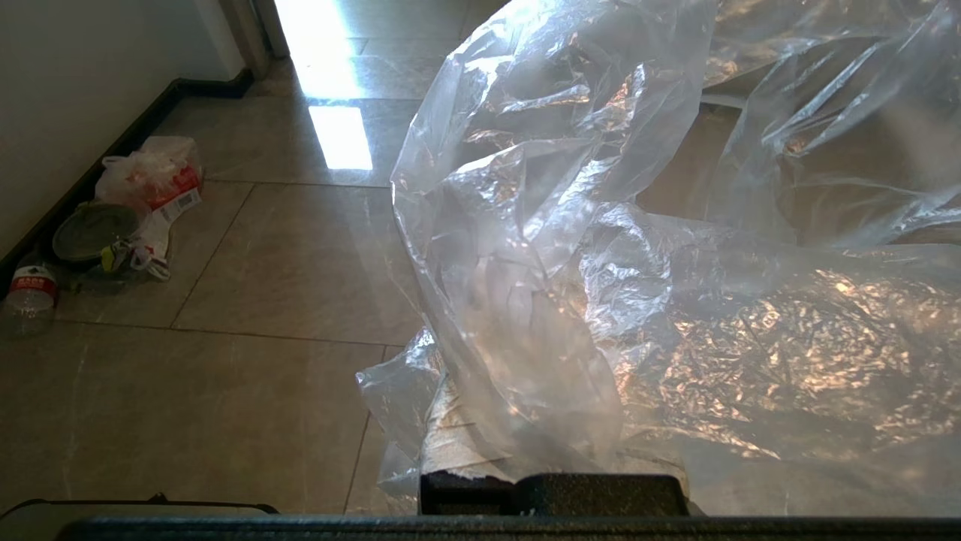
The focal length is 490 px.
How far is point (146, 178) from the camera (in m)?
1.009
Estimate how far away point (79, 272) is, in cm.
91.3
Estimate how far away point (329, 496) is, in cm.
67.7
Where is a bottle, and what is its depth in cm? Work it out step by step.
Pixel: (31, 295)
Edges: (23, 335), (38, 253)
Span in pixels = √((38 - 23)² + (335 - 253)²) = 83 px
True span ≈ 16.0 cm
Distance from the camera = focal length × true span / span in pixels = 490 × 16.0 / 83 = 94.5 cm
